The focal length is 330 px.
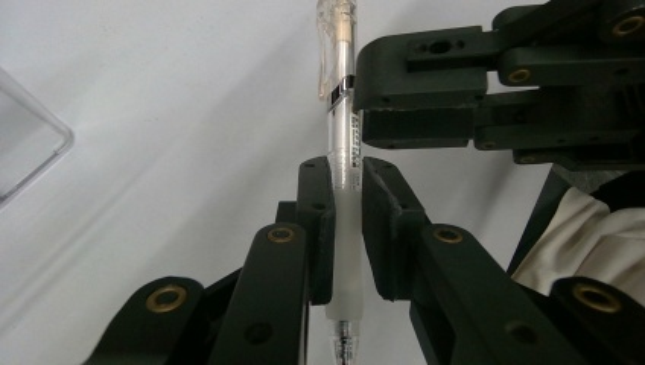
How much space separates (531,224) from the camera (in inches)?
9.00

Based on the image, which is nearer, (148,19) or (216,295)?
(216,295)

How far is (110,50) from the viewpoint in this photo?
0.187 metres

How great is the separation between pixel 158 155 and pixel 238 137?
0.043m

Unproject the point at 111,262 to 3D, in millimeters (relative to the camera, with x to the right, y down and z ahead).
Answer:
(-101, 38, 157)

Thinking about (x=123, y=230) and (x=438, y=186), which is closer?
(x=123, y=230)

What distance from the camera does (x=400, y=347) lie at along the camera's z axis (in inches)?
6.95

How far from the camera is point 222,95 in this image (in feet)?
0.641

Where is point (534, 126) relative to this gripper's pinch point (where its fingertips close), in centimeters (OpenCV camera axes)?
(7.2, -2.3, 1.5)

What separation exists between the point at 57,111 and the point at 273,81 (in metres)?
0.116

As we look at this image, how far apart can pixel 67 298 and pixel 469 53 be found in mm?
191

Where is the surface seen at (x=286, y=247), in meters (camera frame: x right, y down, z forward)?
(-0.007, 0.013, 0.069)

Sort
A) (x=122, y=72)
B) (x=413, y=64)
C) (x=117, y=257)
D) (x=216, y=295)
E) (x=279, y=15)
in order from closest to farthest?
(x=216, y=295) < (x=413, y=64) < (x=117, y=257) < (x=122, y=72) < (x=279, y=15)

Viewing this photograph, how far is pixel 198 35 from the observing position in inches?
8.00

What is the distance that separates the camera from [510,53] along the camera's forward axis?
0.088 metres

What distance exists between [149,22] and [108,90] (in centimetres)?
5.2

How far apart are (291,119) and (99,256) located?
123 mm

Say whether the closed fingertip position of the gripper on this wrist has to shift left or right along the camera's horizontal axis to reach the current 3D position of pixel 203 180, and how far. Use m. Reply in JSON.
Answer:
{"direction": "left", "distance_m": 0.074}

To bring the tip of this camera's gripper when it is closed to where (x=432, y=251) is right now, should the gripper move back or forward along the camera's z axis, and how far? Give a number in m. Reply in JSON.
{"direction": "back", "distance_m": 0.044}

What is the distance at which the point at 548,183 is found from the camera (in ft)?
0.784

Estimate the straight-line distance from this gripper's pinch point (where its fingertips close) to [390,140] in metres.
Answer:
0.033

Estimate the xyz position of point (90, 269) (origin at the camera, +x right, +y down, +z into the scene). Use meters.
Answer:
(-0.109, 0.041, 0.154)

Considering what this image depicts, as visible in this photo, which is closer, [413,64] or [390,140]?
[413,64]

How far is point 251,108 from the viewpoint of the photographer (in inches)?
7.76

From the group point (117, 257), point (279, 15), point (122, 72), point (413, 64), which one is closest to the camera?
point (413, 64)

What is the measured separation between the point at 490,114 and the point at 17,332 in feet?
0.721

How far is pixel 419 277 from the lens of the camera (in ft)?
0.252
